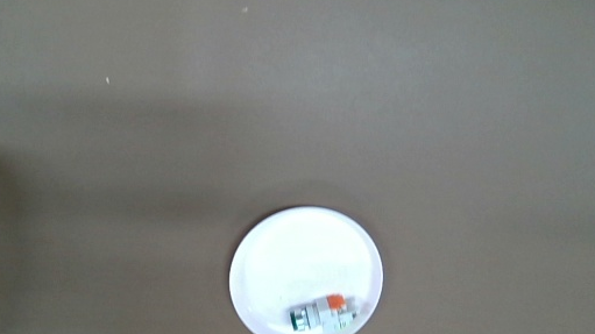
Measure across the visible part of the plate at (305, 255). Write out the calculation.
Actual size ≈ 18.6 cm
Edge pixels: (229, 278), (382, 278)
Apparent size = 382 − 229 = 153 px
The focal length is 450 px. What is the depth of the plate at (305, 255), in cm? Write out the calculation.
Distance from the camera = focal length × actual size / apparent size = 450 × 18.6 / 153 = 54.7 cm
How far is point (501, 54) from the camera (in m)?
0.50
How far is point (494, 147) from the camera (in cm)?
52.9
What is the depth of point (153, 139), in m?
0.51
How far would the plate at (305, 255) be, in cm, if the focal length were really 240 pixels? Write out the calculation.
Distance from the camera = focal length × actual size / apparent size = 240 × 18.6 / 153 = 29.2 cm
